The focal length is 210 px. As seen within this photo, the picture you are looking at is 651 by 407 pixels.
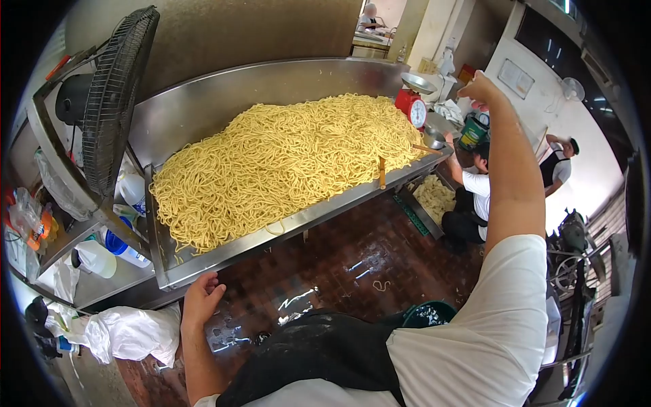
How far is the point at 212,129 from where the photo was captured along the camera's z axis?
844 millimetres

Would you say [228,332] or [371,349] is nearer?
[371,349]

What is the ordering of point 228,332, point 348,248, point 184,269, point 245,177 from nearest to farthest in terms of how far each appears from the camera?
point 184,269
point 245,177
point 228,332
point 348,248

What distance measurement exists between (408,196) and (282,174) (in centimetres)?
149.7

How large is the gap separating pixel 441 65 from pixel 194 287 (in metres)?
2.23

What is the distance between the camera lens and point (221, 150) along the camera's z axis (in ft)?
2.28

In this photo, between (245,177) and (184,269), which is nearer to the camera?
(184,269)

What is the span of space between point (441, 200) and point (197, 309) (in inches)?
80.97

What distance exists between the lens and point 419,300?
138.3 centimetres

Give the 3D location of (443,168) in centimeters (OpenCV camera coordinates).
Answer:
(148.9, -47.4, 226.6)

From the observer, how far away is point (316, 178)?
0.77 meters

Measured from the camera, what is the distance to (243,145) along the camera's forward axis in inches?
28.50

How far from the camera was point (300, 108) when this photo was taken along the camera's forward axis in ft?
3.08

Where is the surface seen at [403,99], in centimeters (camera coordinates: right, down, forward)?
(51.6, -69.2, 116.1)

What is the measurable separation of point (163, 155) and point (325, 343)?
1.02 metres

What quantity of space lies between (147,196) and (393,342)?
0.96 meters

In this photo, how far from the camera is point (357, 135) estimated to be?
0.94 meters

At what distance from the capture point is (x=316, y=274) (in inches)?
56.02

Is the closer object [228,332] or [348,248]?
[228,332]

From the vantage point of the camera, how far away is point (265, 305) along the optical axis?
1.25 m

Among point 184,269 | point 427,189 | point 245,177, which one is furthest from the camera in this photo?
point 427,189

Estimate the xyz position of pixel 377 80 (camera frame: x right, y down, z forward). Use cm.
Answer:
(35.1, -82.6, 116.3)

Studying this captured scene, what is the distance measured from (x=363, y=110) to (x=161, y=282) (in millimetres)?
1209
